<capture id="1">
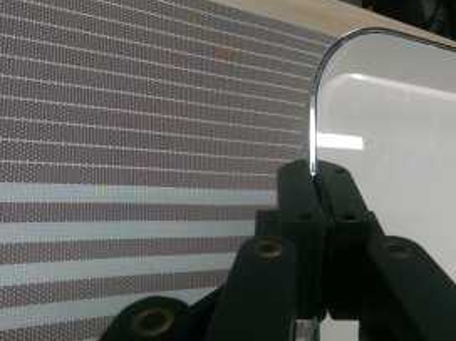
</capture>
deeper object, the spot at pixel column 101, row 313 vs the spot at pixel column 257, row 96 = spot at pixel column 257, row 96
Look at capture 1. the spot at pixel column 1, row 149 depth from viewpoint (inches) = 9
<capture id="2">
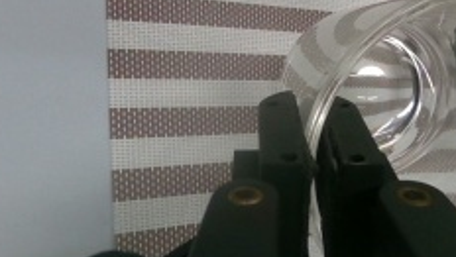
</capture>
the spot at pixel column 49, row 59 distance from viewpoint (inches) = 6
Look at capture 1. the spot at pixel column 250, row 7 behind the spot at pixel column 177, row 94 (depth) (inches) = 2
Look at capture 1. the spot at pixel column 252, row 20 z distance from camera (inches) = 12
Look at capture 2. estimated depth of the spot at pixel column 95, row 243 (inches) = 6
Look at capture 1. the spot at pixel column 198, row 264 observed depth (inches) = 10
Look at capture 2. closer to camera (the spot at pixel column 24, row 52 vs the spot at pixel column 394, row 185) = spot at pixel column 394, row 185
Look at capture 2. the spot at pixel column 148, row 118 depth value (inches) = 6
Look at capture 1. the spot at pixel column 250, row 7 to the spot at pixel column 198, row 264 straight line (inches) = 9
